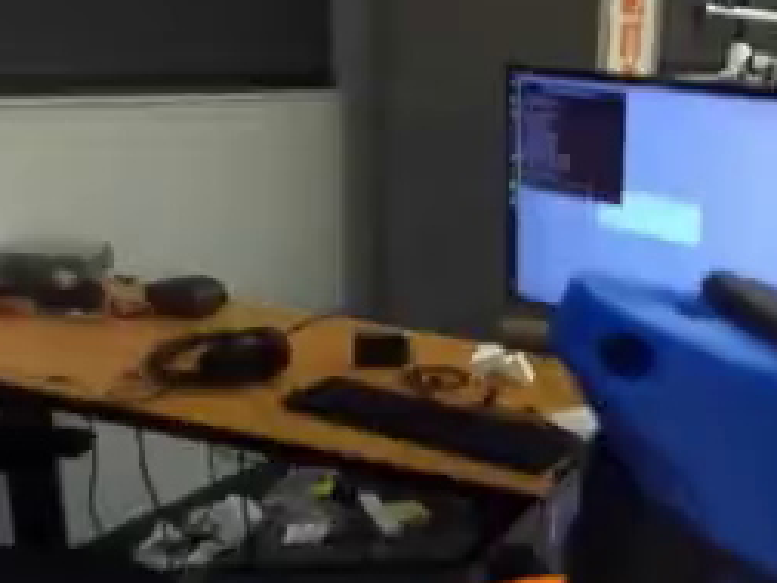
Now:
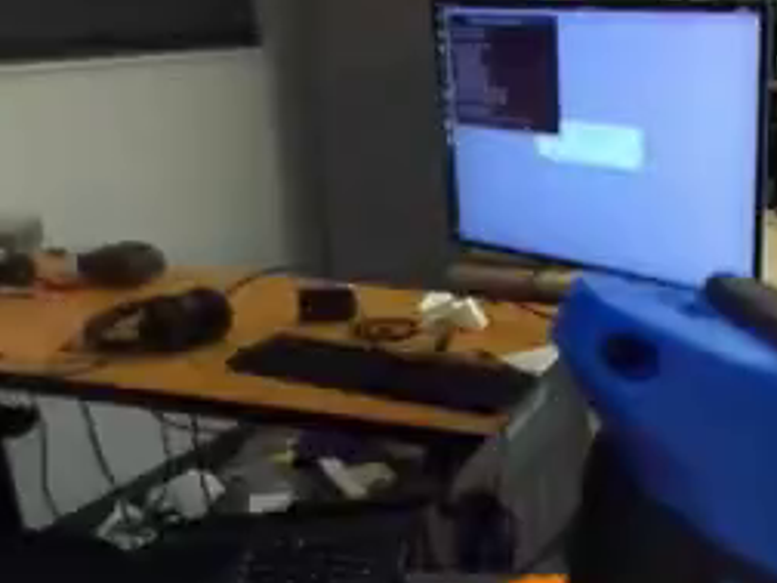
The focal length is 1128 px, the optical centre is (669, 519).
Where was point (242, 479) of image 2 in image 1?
[281, 508]
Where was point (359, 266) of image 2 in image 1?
[416, 316]
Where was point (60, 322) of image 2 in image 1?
[124, 349]
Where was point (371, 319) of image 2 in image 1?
[423, 367]
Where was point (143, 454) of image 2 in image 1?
[189, 481]
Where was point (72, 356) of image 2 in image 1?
[133, 384]
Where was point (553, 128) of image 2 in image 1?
[615, 197]
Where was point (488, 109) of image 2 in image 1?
[553, 174]
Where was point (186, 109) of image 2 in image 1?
[259, 146]
